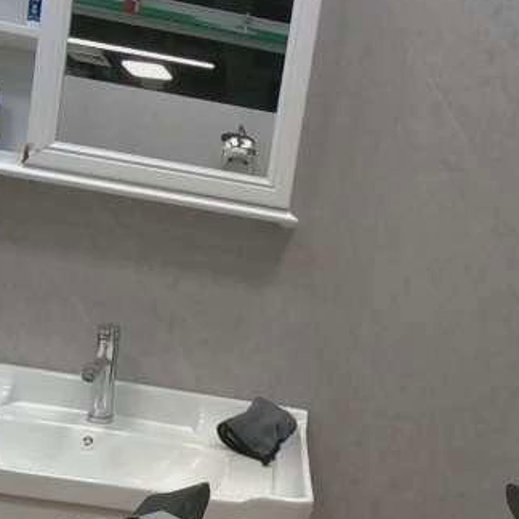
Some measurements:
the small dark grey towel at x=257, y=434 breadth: 0.087 m
